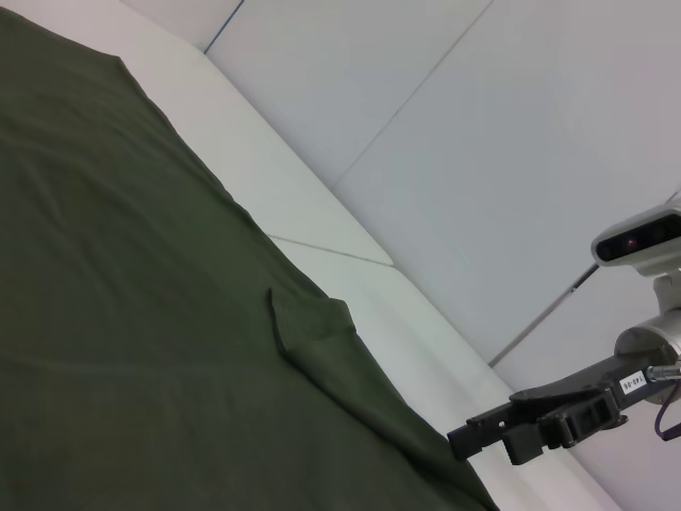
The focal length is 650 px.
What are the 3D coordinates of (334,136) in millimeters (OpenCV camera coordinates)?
(2, -193, 1015)

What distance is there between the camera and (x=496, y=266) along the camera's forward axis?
2.864 feet

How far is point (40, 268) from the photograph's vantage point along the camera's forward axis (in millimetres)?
349

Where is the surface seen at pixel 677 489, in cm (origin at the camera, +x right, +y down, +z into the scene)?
(39.3, 26.3, 74.7)

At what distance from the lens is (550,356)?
0.829 m

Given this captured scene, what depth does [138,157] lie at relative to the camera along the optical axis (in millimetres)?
562

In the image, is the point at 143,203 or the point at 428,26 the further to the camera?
the point at 428,26

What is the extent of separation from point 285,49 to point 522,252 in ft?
1.701

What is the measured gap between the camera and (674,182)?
2.535 feet

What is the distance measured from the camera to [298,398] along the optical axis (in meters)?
0.430

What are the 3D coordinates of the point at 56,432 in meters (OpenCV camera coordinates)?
(-0.113, 0.071, 0.268)

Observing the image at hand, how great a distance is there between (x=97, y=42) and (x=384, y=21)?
0.431 m

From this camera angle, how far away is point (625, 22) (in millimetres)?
809

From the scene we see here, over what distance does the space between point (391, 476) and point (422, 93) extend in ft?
2.117

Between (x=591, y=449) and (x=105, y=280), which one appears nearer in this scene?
(x=105, y=280)

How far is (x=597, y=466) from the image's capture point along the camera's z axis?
0.791 meters

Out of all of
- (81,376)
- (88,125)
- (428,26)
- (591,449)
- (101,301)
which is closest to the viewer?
(81,376)

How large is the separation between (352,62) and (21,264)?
75.9 centimetres

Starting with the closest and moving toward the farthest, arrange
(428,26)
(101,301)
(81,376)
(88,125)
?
(81,376), (101,301), (88,125), (428,26)

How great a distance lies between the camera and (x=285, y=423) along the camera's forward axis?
397mm

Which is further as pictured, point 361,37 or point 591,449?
point 361,37

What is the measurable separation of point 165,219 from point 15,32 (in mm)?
244

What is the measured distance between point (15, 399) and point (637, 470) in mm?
726
